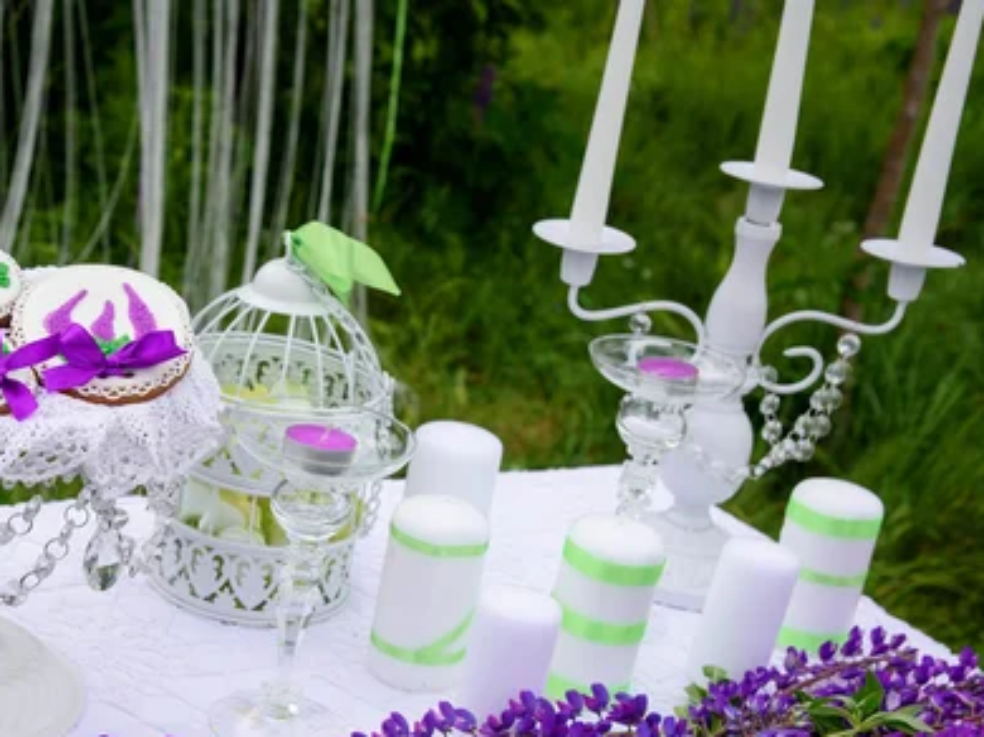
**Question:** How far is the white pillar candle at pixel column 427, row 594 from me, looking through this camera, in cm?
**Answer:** The white pillar candle at pixel column 427, row 594 sits about 145.2 cm away.

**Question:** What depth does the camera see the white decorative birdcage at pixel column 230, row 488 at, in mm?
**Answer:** It's about 1484 mm away.

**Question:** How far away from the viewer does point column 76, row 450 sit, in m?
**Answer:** Its depth is about 1.213 m.

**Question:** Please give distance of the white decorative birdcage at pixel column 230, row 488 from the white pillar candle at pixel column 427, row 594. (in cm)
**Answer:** It's about 13.5 cm.

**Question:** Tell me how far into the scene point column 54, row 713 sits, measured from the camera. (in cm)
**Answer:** Approximately 138.0 cm.

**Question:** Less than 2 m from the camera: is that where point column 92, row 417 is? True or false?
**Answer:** True

